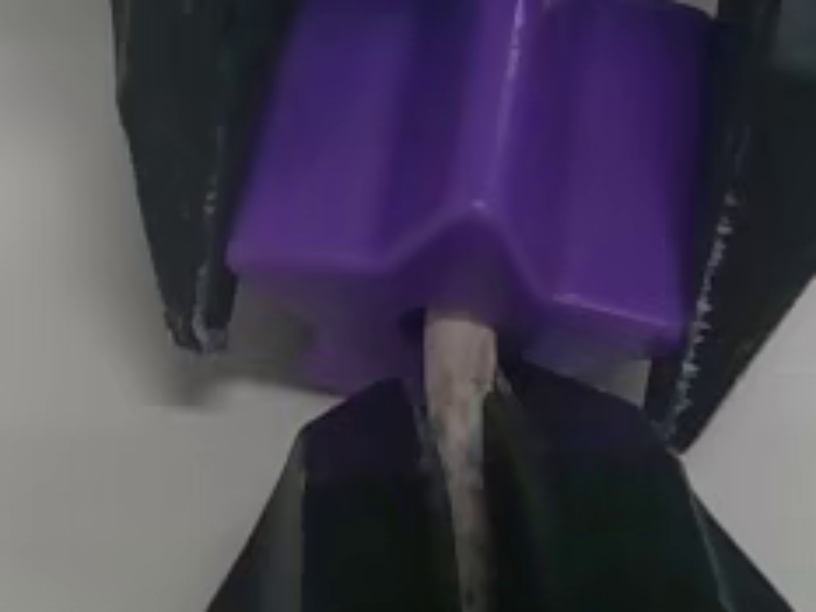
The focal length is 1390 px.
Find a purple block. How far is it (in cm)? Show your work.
Position in the image: (481, 134)
Edge pixels: (265, 125), (695, 153)
Span in the image = sqrt((695 - 265)**2 + (153 - 125)**2) = 431 px
Real span ~ 3.0 cm
Depth = focal length * real span / span in the image = 1390 * 3.0 / 431 = 9.7 cm
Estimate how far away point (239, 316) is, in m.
0.111
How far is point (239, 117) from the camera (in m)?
0.095
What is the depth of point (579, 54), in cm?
9.8
